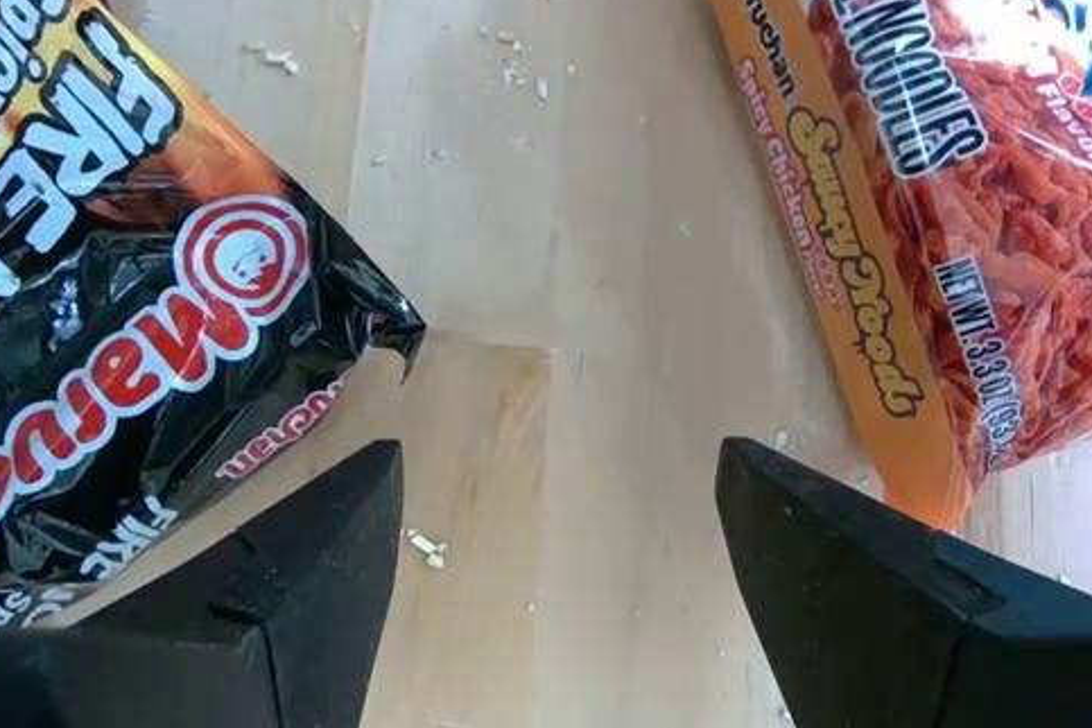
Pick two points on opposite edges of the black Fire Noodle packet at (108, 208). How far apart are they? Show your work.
True span ≈ 9.4 cm
Opposite edges: (108, 3), (108, 582)
Span in pixels = 582 − 3 = 579 px
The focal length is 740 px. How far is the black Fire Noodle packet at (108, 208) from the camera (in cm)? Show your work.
Depth = focal length × true span ÷ span in pixels = 740 × 9.4 ÷ 579 = 12.0 cm
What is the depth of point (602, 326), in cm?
15.4
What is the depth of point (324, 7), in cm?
15.7
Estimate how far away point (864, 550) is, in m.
0.071
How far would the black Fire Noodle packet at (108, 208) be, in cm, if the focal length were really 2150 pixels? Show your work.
Depth = focal length × true span ÷ span in pixels = 2150 × 9.4 ÷ 579 = 34.9 cm
